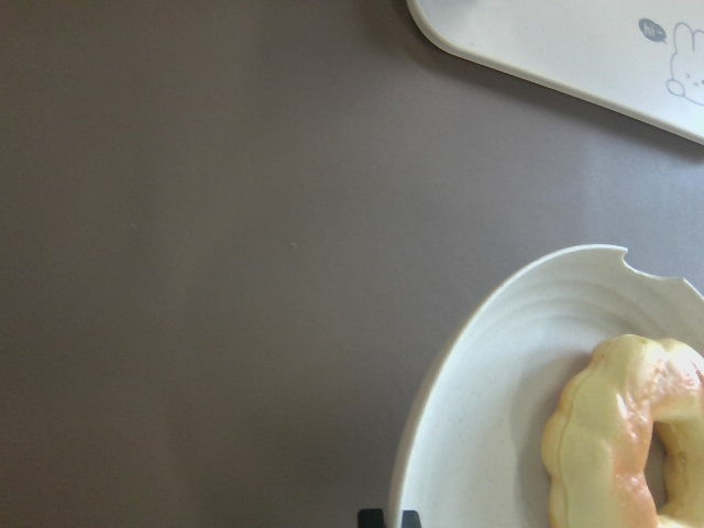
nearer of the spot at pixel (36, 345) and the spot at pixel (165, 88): the spot at pixel (36, 345)
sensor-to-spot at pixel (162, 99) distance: 0.241 metres
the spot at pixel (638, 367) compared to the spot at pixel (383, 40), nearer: the spot at pixel (638, 367)
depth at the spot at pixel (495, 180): 0.309 metres
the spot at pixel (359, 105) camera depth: 0.281 metres
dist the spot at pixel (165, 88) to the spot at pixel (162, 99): 0.006 metres
